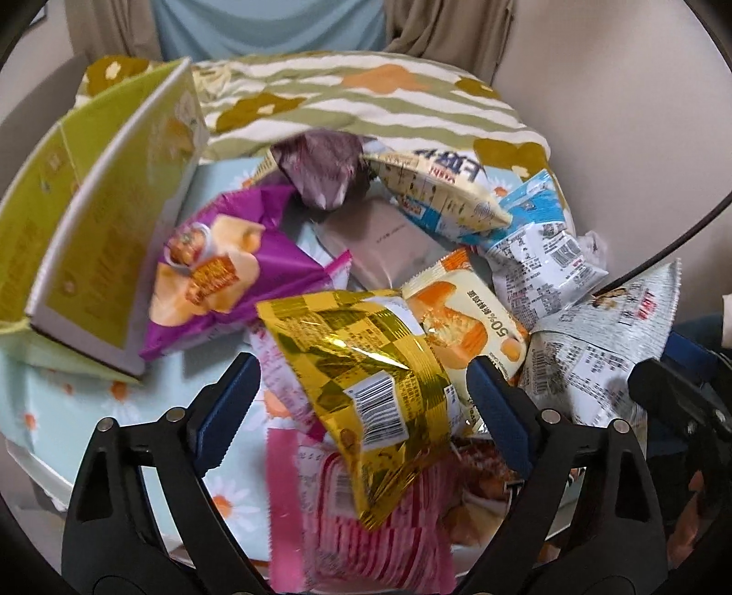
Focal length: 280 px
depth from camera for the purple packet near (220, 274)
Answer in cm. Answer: Depth: 14.1 cm.
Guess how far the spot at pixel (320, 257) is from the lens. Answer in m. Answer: 0.220 m, roughly.
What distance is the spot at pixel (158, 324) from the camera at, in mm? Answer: It's roughly 141 mm from the lens.
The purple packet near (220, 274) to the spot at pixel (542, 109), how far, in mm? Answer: Around 1221 mm, point to point.
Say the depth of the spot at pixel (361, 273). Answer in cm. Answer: It's roughly 19.9 cm from the lens.
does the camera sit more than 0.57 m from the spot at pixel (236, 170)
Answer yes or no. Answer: No.
